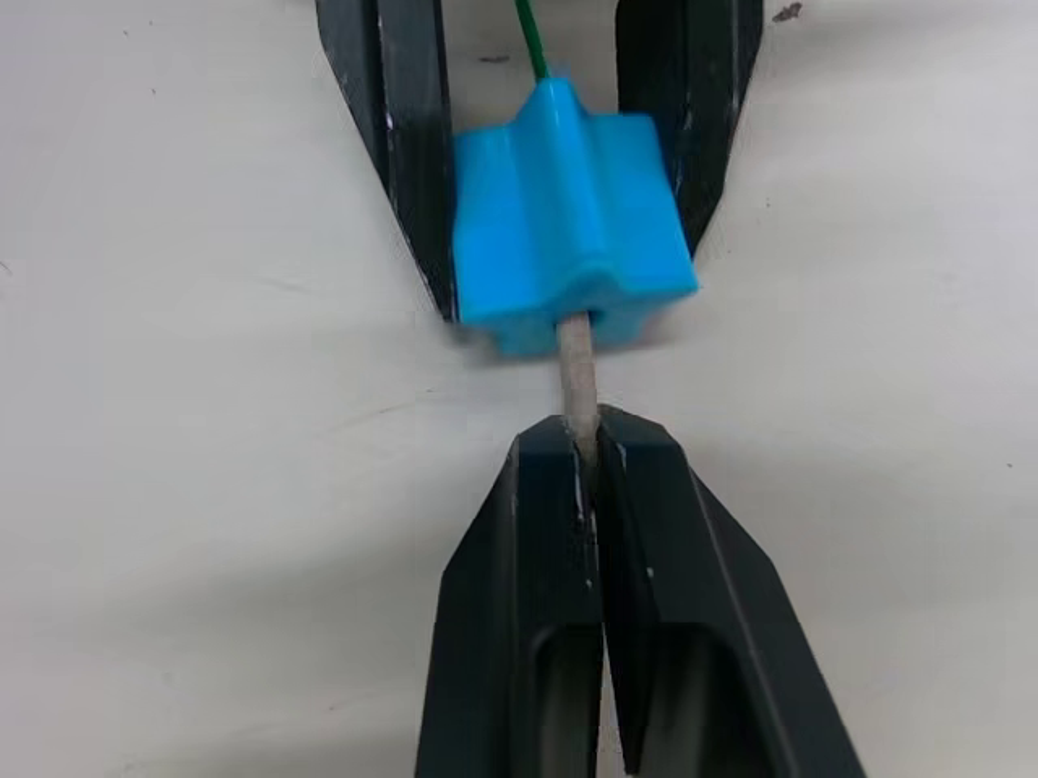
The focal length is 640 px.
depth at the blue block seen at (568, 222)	8.6 centimeters.
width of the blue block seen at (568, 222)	3.2 centimeters.
